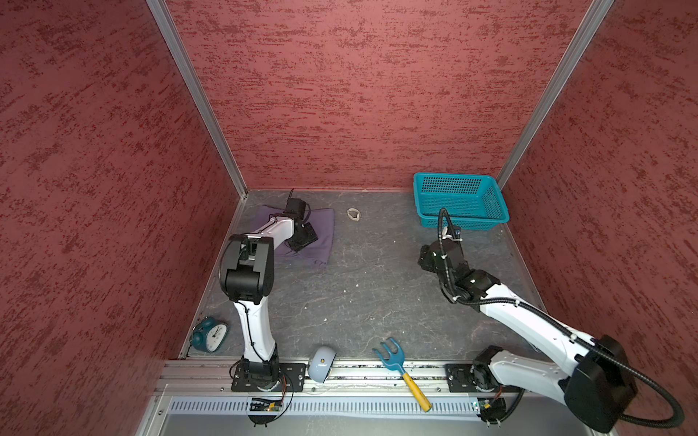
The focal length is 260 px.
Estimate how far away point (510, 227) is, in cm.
116.5
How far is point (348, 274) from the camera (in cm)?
96.8
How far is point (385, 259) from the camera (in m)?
1.017
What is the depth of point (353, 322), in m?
0.858
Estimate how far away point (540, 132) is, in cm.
98.4
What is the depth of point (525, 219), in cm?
106.7
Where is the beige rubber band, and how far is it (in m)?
(357, 218), 1.117 m
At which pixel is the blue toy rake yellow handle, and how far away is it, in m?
(396, 360), 0.767 m
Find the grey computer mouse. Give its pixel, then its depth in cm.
(321, 362), 69.6 cm
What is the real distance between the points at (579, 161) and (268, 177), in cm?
117.1
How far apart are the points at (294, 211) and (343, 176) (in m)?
0.427
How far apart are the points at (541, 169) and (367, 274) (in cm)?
75.2
